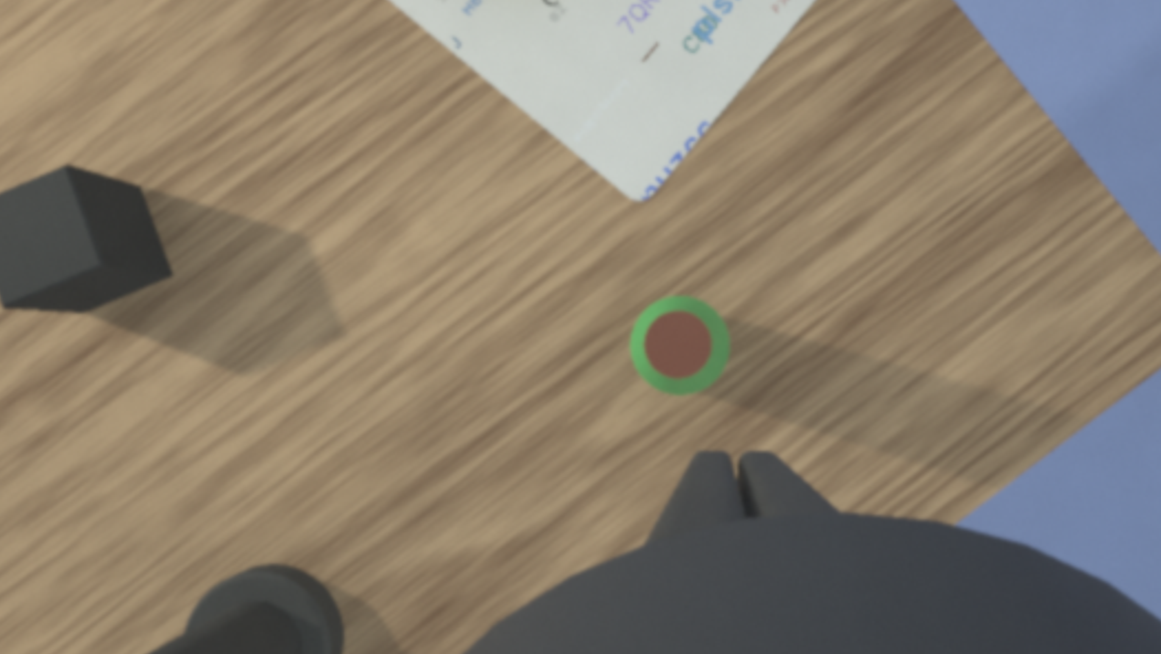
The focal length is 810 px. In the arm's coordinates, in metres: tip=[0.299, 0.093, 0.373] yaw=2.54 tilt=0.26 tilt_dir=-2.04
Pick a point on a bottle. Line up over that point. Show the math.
Bottle: at (680, 345)
Where the gripper would land: (709, 393)
Error right in the picture ≈ -0.014 m
Error up in the picture ≈ 0.028 m
Picture right, in the arm's axes = (cos(yaw), sin(yaw)) = (cos(2.54), sin(2.54)) = (-0.824, 0.566)
Picture up, in the arm's axes = (-sin(yaw), cos(yaw)) = (-0.566, -0.824)
Move = error right * picture right + error up * picture up = -0.014 * (-0.824, 0.566) + 0.028 * (-0.566, -0.824) = (-0.004, -0.031) m
Target = tip + move = (0.299, 0.093) + (-0.004, -0.031) = (0.295, 0.062) m
Distance to move = sqrt((-0.004)^2 + (-0.031)^2) = 0.031 m
Lined up before moving (within 0.02 m)? 0.031 >= 0.02, so no
